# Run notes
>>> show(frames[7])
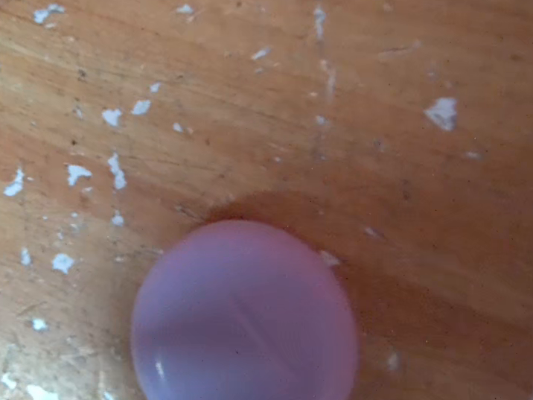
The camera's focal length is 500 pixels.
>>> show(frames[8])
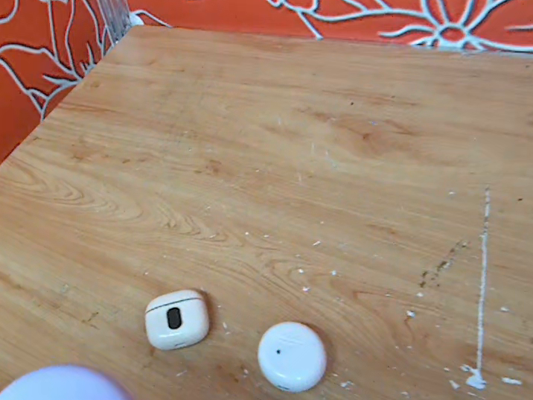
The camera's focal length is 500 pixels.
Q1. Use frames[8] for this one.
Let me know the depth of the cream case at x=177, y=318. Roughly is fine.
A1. The depth is 42 cm.

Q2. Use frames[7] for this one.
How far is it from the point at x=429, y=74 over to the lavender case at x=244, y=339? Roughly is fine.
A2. Somewhere around 7 cm.

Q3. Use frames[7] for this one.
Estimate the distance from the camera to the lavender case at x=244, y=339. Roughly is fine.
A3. It's 11 cm away.

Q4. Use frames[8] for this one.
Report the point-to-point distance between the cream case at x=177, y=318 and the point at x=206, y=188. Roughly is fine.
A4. About 17 cm, straight-line.

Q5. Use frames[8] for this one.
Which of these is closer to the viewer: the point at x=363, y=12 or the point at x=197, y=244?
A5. The point at x=197, y=244 is closer.

